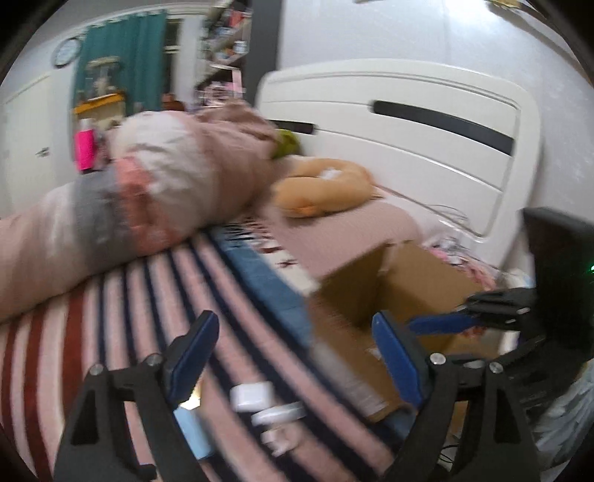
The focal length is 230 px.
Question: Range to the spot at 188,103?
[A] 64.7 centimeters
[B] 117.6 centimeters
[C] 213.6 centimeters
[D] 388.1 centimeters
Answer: [C]

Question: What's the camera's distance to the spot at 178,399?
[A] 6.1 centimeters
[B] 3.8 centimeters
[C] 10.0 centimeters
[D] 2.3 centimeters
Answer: [A]

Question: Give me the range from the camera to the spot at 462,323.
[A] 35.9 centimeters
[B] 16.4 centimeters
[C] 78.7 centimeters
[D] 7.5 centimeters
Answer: [B]

